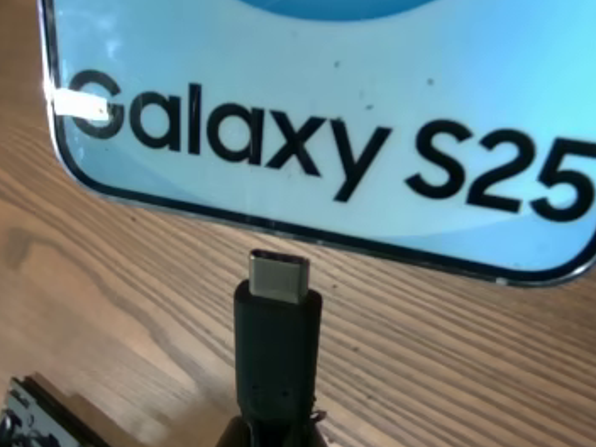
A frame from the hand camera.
**Question:** Estimate the distance from the camera to the charger plug at [280, 353]. Tell me briefly.
**Answer:** About 3.3in.

**Question:** Estimate the distance from the camera to the spot at [395, 253]. Tell me briefly.
**Answer:** About 2.4in.

**Question:** Estimate the distance from the camera to the spot at [375, 61]. Tell me briefly.
**Answer:** About 2.2in.

**Question:** Estimate the distance from the camera to the spot at [176, 163]. Tell me briefly.
**Answer:** About 2.6in.

**Question:** Estimate the distance from the camera to the spot at [63, 425]. Tell me briefly.
**Answer:** About 17.6in.

**Question:** Estimate the distance from the camera to the spot at [314, 227]. Tell me briefly.
**Answer:** About 2.5in.

**Question:** What's the range from the camera to the spot at [27, 363]? Tell me briefly.
**Answer:** Approximately 20.3in.

